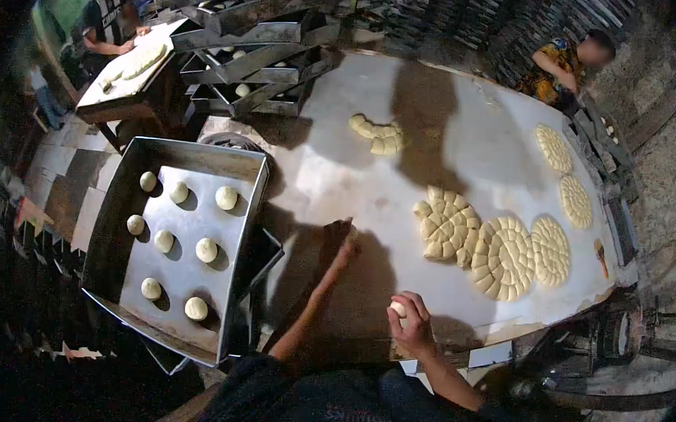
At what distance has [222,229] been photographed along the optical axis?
469 millimetres

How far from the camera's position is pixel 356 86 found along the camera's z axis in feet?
2.701

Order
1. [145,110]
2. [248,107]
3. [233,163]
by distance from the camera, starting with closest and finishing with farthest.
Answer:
[233,163] → [248,107] → [145,110]

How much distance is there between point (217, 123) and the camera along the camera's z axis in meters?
0.724

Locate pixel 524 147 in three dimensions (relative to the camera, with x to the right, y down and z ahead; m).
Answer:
(0.830, -0.277, 0.837)

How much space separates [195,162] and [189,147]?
0.042m

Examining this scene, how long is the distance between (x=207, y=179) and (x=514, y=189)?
99.7 centimetres

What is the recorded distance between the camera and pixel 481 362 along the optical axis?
1299 mm

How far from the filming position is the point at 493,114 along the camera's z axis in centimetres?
88.7

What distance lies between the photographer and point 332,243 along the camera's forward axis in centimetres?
54.2

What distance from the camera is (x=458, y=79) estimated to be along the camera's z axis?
37.45 inches

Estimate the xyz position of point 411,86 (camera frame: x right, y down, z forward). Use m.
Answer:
(0.289, -0.502, 0.867)

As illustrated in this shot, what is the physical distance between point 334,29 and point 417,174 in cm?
303.9

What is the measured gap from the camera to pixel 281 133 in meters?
0.726

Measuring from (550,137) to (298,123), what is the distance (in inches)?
48.98

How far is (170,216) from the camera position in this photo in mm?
460

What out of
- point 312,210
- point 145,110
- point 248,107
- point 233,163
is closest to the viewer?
point 233,163

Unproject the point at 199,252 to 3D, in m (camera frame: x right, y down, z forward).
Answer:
(-0.262, 0.080, 0.408)

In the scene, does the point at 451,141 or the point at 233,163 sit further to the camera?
the point at 451,141

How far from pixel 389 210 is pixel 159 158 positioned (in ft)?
2.034

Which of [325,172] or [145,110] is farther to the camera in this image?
[145,110]

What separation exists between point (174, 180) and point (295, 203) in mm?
324

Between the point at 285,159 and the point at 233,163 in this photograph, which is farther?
the point at 285,159
